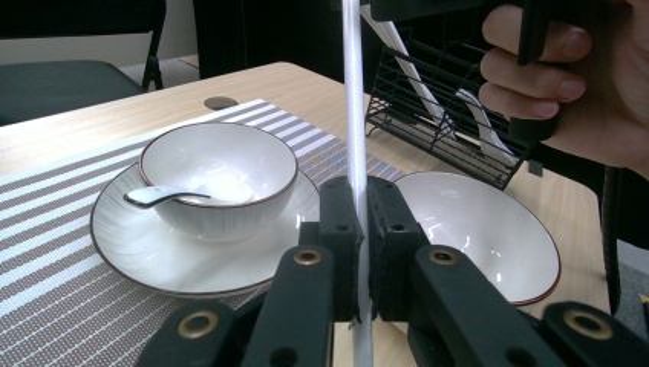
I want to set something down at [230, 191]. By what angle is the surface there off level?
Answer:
16 deg
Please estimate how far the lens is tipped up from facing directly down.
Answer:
54 deg
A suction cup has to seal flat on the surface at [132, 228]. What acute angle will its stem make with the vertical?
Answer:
24 deg
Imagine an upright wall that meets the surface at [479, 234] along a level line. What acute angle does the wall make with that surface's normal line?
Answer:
46 deg
